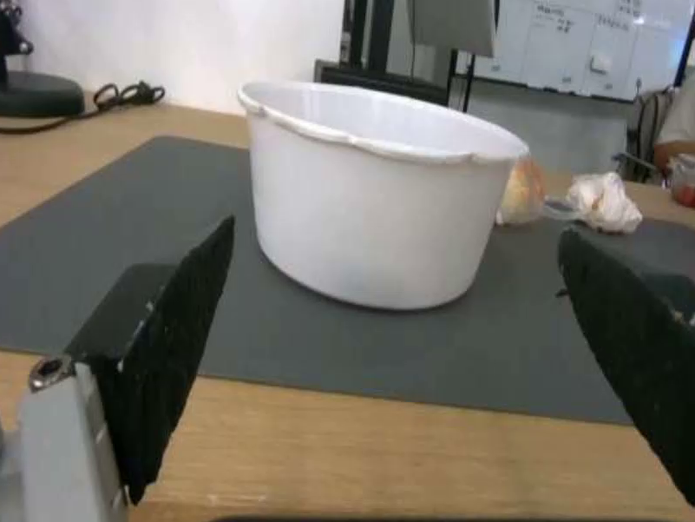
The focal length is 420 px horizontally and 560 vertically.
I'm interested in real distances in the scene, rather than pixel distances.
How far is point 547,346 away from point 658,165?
2.02 metres

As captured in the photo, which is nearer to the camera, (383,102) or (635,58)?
(383,102)

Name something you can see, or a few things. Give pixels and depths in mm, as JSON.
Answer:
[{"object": "white bowl", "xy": [376, 191], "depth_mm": 243}, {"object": "crumpled white tissue", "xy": [604, 201], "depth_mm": 494}]

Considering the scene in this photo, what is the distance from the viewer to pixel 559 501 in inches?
7.47

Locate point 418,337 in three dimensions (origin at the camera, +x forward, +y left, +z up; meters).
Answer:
(0.272, -0.046, -0.037)

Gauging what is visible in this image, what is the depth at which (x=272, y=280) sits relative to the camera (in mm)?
301

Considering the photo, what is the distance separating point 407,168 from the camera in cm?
23.6

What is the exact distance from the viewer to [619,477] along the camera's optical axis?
205 mm

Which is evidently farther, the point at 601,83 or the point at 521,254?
the point at 601,83

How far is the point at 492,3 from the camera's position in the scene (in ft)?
5.27

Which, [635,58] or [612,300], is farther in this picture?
[635,58]

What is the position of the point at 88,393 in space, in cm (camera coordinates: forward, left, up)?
(7.2, 4.3, -1.7)

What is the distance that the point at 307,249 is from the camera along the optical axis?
0.904 ft

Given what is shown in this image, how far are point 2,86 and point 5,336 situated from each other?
1.491 ft

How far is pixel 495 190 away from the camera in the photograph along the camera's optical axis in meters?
0.28

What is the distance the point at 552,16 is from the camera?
2.68 meters

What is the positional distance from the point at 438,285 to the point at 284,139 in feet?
0.41

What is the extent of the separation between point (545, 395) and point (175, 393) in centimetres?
21.6
